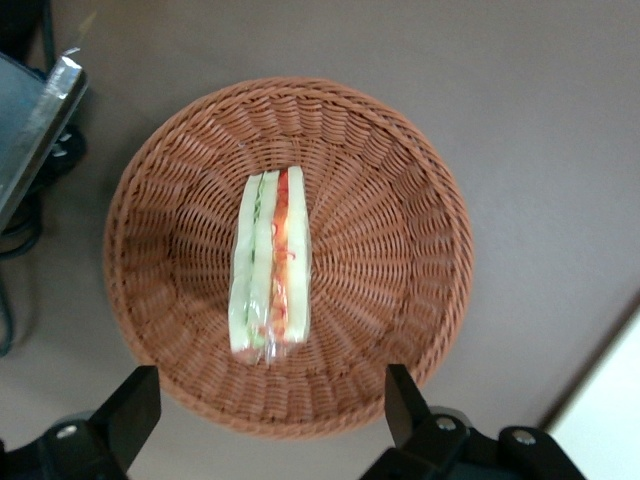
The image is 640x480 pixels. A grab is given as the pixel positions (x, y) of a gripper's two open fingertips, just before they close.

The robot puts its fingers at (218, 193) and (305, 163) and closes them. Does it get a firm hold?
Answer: No

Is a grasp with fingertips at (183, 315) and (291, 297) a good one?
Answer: No

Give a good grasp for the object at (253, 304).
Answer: [[203, 296], [335, 300]]

